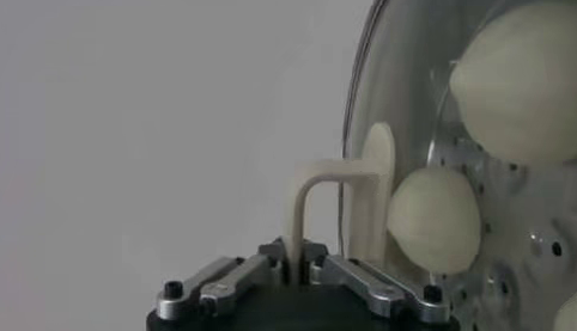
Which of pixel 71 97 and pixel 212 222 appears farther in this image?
pixel 212 222

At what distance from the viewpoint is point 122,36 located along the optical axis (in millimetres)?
452

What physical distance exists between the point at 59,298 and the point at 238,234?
259 millimetres

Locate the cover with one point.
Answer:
[407,73]

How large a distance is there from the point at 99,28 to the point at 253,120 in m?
0.211

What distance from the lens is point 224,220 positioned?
0.538 meters

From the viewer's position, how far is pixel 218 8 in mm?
461

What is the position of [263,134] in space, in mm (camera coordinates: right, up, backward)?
(-32, 41, -513)

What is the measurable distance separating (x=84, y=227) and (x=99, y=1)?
284 mm

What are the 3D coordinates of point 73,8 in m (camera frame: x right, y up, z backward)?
(-0.247, 0.180, -0.436)

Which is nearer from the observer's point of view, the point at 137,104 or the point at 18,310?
the point at 137,104

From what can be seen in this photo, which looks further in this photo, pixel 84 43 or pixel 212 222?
pixel 212 222

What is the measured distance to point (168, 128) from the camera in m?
0.490

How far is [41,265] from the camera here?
1.684 feet

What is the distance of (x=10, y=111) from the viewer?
45.5cm

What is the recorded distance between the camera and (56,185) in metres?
0.489

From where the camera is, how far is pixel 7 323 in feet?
1.729

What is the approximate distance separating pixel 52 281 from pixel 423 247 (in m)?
0.492
